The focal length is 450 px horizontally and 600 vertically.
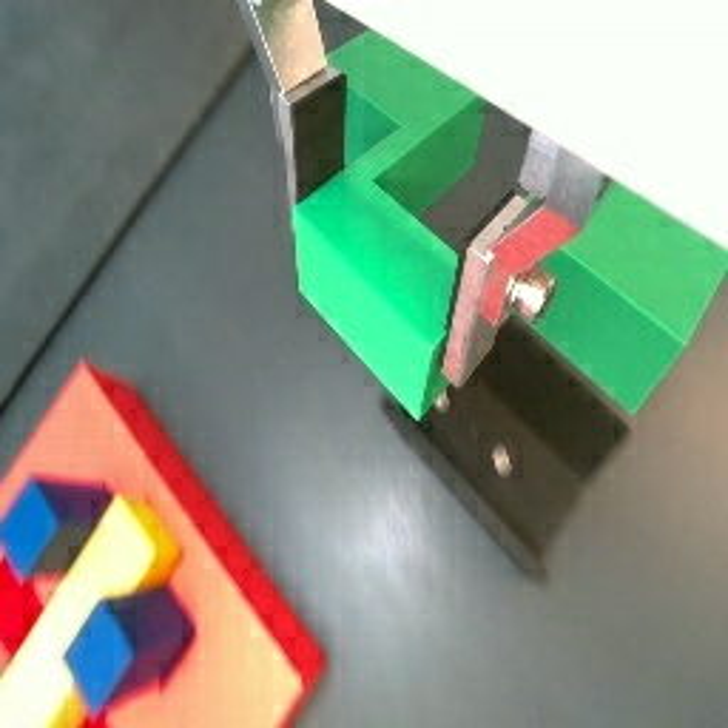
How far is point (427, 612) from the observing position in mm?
292

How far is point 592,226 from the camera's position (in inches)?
6.43

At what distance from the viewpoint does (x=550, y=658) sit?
273 mm

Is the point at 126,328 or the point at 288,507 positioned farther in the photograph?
the point at 126,328

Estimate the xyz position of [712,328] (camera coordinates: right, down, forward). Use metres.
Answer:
(0.235, -0.019, 0.290)

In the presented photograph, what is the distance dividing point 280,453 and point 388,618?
116mm

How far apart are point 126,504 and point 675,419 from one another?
13.60 inches

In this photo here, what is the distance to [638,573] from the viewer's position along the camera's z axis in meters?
0.272

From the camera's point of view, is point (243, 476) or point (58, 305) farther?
point (58, 305)

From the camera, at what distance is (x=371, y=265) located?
0.151 m

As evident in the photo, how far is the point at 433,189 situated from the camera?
0.679ft

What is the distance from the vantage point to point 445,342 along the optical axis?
0.461ft

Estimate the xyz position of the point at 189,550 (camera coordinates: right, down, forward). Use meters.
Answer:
(-0.104, 0.086, 0.277)

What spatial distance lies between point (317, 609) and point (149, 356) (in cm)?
20.9

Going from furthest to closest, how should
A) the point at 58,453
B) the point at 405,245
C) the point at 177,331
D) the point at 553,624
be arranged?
the point at 177,331 > the point at 58,453 > the point at 553,624 > the point at 405,245

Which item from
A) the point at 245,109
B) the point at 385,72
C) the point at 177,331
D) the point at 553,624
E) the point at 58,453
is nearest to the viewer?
the point at 385,72

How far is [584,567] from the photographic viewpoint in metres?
0.278

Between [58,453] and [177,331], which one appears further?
[177,331]

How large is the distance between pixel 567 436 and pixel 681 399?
0.080 m

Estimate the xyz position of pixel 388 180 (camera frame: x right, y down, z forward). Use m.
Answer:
(0.013, -0.056, 0.178)

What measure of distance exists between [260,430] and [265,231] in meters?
0.127

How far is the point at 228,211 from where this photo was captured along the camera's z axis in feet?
1.269

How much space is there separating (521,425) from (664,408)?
91 millimetres
